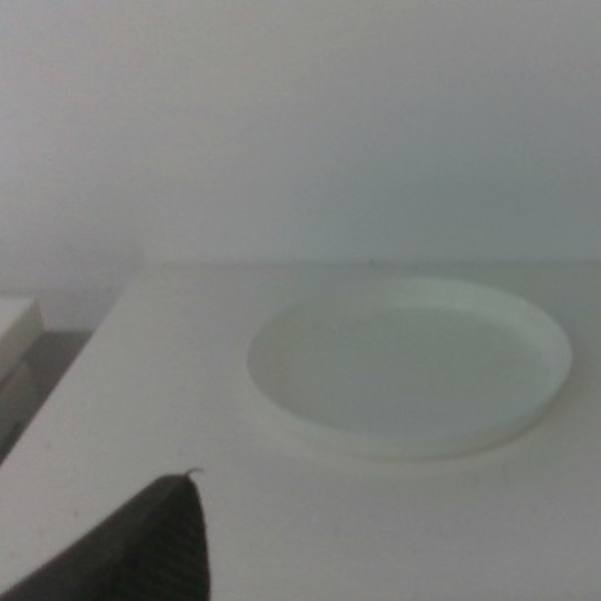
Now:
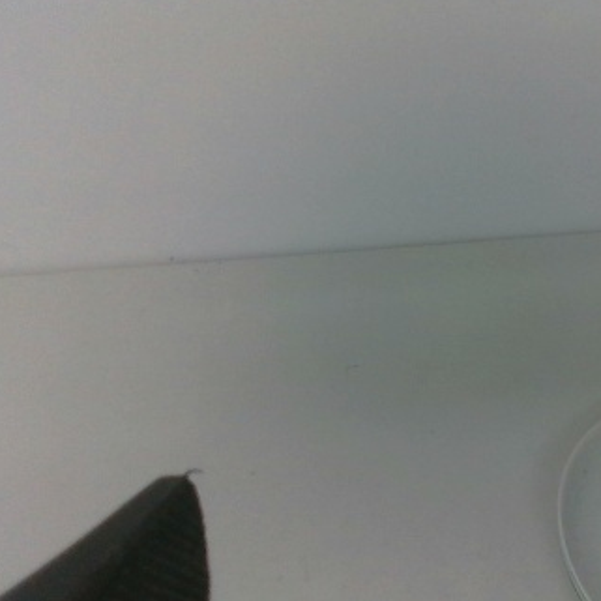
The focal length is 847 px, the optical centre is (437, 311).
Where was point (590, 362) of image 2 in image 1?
out of view
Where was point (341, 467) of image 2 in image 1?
[526, 402]
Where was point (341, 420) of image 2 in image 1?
[525, 369]
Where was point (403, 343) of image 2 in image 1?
[589, 322]
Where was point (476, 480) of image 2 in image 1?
out of view
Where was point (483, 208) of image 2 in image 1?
out of view
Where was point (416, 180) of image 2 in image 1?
out of view
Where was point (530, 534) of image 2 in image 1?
out of view
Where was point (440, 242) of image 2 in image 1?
out of view
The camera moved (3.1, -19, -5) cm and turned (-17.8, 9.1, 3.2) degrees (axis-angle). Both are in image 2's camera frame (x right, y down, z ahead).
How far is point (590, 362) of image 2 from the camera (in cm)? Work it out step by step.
Match in image 1: out of view, so can't triangulate
Depth by eye ~ 58.3 cm
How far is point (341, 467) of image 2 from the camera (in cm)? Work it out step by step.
Match in image 1: (526, 402)
Lens distortion: small
Corrected for the turn = (526, 402) rotated by (17.8, -9.1, -3.2) degrees = (388, 134)
Disparity in y = 134 - 467 = -333 px
Pixels from centre = 134 - 311 = -177 px
Depth = (focal length * move down - pixels from centre * move ahead) / disparity = (847 * (-19) - (-177) * (-5)) / (-333) = (-16093 - 885) / (-333) = -16978 / (-333) = 51.0 cm
